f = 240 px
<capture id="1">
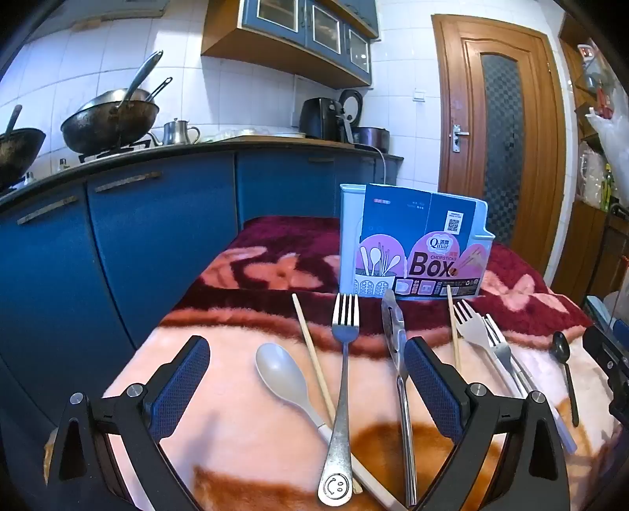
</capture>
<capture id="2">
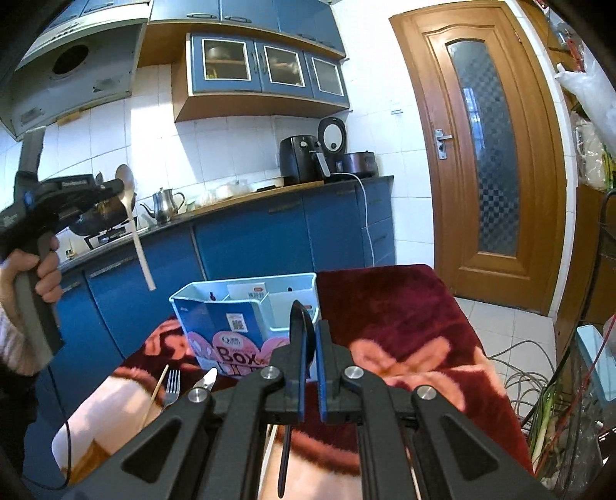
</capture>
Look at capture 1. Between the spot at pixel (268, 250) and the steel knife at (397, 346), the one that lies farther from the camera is the spot at pixel (268, 250).
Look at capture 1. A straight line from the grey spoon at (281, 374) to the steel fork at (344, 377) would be 1.7 in long.
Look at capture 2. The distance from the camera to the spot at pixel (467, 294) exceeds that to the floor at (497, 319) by 9.5 in.
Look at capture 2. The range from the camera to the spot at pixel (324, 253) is 42.7 in.
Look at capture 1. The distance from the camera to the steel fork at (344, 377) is 6.0 in.
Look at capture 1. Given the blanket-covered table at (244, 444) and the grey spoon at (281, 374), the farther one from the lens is the grey spoon.
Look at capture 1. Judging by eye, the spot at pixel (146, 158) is 14.9 in from the camera.
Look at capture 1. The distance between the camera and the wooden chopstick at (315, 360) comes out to 6.7 in.
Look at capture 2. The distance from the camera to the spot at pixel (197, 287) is 12.5 in.
